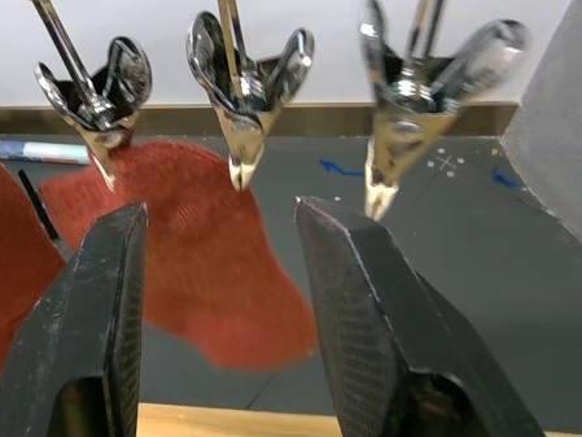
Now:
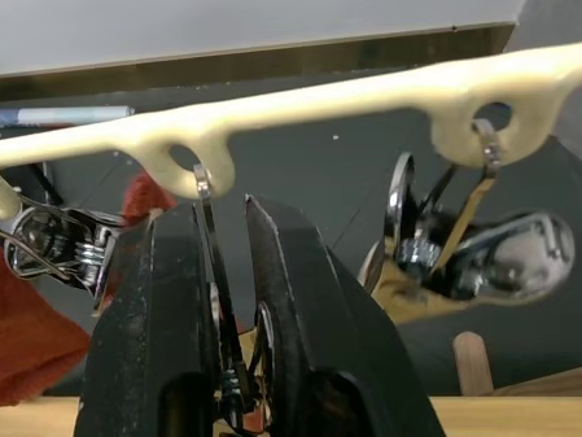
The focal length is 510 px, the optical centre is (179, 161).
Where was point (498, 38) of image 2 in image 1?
[500, 118]
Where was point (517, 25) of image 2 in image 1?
[520, 106]
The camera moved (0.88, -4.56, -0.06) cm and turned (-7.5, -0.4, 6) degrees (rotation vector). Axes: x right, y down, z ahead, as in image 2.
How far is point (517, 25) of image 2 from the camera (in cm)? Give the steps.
In image 1: (520, 106)
Lens distortion: small
With the camera's turn undone = (520, 106) rotated by (7.5, 0.4, -6) degrees = (523, 0)
Disparity in y = 0 − 25 = -25 px
Pixels from centre = 0 − 161 = -161 px
Depth = (focal length × move down − pixels from centre × move ahead) / disparity = (510 × (-4.56) − (-161) × (-0.06)) / (-25) = (-2325.6 − 9.66) / (-25) = -2335.26 / (-25) = 93.4 cm
